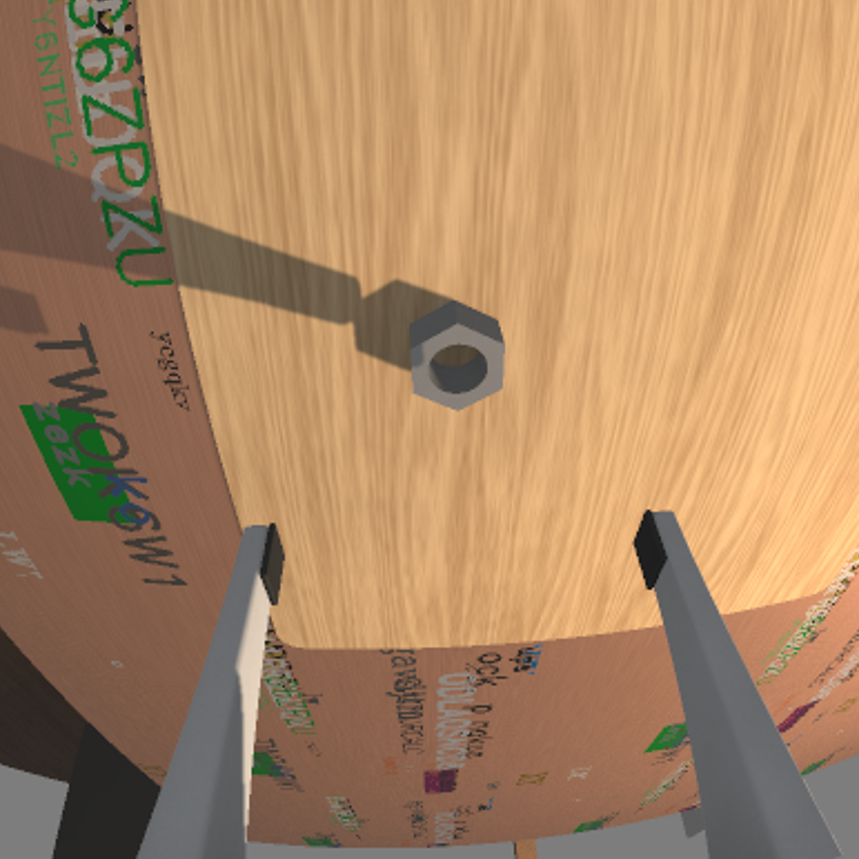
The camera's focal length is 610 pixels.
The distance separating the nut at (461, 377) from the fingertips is 5 centimetres.
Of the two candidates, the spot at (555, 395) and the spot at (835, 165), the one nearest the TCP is the spot at (555, 395).
